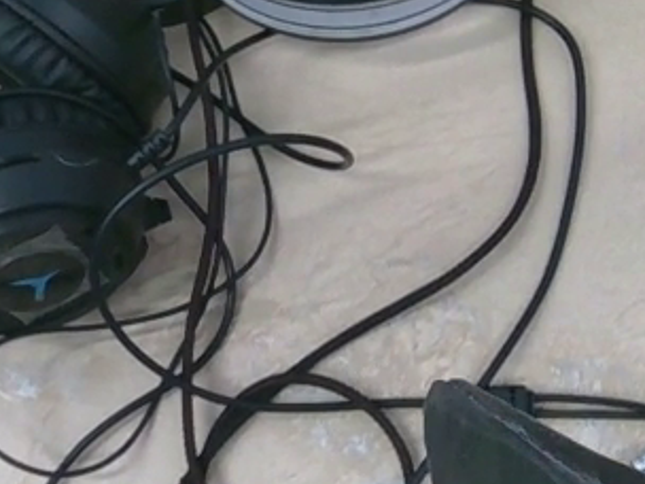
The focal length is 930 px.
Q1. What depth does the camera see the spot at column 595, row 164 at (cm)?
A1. 38.1 centimeters

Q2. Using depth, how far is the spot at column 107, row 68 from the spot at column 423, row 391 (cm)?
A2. 16.9 centimeters

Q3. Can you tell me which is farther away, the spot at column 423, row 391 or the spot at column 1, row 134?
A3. the spot at column 423, row 391

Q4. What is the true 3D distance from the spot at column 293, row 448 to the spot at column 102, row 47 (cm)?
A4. 16.7 centimeters

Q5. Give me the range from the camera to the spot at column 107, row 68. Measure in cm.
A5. 33.6 centimeters

